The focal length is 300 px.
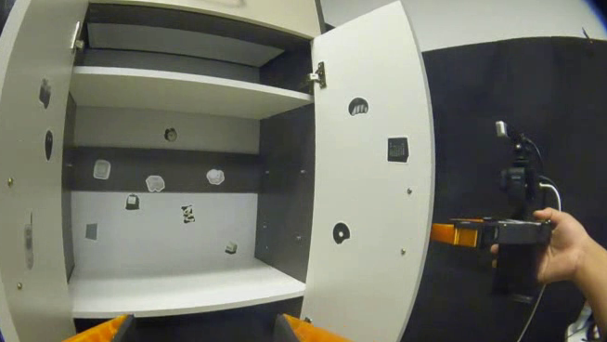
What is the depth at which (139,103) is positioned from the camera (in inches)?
22.89

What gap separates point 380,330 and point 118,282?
0.507 meters

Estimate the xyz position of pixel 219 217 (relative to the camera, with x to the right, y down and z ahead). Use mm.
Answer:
(-214, 135, 732)

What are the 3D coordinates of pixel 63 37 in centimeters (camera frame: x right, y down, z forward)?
(-26.9, -19.9, 23.9)

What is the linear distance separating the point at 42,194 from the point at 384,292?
0.483 meters

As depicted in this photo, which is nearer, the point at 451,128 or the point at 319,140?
the point at 319,140

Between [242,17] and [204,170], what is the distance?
0.428 meters

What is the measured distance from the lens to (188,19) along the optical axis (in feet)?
1.569

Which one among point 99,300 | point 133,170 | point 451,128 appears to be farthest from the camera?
point 451,128

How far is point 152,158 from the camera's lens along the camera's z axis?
2.078ft

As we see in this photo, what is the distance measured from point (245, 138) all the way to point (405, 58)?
50.0 cm

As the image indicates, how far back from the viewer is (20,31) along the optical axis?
115 mm

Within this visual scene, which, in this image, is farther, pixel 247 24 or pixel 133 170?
pixel 133 170

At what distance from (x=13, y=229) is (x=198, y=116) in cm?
61.9

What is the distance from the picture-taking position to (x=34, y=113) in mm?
182

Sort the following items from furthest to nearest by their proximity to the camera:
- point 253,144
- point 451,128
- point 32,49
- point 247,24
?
point 451,128
point 253,144
point 247,24
point 32,49

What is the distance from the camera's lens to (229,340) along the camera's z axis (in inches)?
23.13

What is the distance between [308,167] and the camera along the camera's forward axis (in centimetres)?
62.5

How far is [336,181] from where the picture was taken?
1.770 feet

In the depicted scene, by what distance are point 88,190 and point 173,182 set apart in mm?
207

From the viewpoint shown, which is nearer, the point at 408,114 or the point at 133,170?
the point at 408,114

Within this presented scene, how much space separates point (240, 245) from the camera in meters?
0.769

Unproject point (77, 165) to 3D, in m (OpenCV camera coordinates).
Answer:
(-0.496, -0.022, 0.521)
